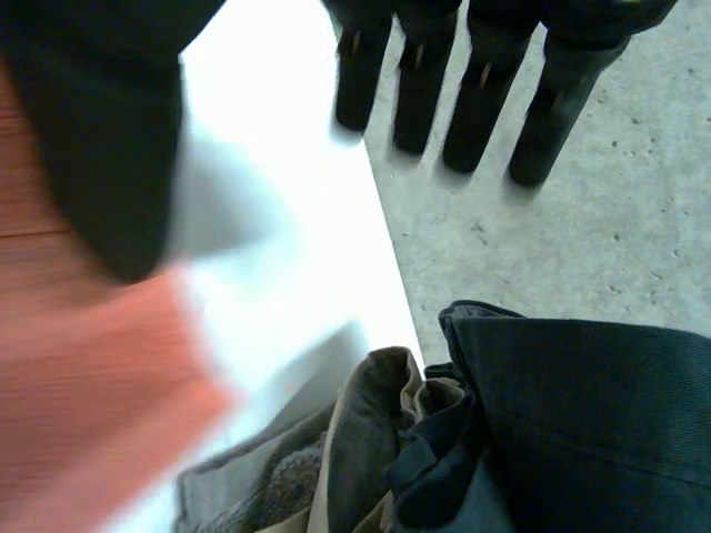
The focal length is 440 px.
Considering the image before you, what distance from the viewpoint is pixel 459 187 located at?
517 mm

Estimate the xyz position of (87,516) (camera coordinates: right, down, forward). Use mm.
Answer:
(-84, 81, 138)

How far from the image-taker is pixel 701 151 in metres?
0.43

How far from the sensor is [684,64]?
424 millimetres

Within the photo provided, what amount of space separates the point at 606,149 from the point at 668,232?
4.33 inches

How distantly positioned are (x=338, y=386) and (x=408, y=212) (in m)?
0.29

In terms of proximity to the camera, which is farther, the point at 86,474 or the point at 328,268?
the point at 328,268

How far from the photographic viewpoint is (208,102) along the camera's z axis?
0.795 feet

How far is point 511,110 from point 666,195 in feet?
0.60

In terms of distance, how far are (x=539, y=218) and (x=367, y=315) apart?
0.24 m

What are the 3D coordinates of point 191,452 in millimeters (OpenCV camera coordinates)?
(-66, 78, 179)

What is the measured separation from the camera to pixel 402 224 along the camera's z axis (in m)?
0.55

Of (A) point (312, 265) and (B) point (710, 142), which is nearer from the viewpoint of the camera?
(A) point (312, 265)

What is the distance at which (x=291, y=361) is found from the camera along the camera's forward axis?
0.26 meters

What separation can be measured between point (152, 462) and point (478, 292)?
0.44 m

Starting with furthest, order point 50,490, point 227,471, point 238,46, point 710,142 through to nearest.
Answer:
1. point 710,142
2. point 238,46
3. point 227,471
4. point 50,490

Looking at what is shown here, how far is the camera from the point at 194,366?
0.19 meters

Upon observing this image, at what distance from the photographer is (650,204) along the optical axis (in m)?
0.46

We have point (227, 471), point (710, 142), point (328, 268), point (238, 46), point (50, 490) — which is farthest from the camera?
point (710, 142)

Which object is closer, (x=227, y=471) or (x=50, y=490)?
(x=50, y=490)

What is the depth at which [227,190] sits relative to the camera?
24.1 cm

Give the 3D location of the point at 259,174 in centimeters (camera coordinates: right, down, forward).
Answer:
(-5.8, -5.6, 27.7)

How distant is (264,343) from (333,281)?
0.12 m
